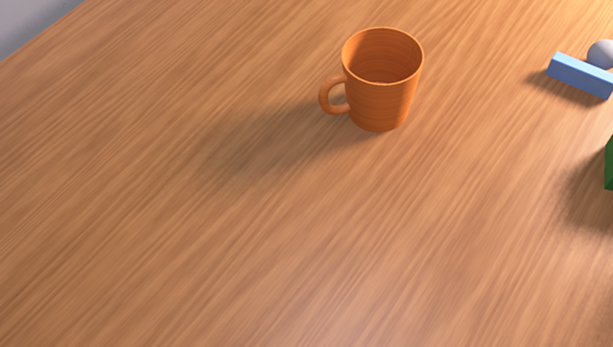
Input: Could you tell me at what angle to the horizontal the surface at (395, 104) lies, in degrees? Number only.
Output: 85
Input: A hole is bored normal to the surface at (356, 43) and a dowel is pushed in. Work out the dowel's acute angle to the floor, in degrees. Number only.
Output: 4
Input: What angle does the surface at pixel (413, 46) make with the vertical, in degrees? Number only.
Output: 4
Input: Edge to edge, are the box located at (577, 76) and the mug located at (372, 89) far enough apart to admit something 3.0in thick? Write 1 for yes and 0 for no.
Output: 1
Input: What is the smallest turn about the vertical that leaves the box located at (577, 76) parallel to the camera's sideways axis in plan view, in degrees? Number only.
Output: 36
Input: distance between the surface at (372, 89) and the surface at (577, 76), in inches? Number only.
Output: 9.5
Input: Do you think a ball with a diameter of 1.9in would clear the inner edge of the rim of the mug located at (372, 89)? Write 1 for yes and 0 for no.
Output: 1
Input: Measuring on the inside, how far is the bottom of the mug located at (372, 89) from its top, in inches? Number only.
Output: 2.8
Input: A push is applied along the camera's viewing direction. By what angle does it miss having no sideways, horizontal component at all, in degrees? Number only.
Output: 34
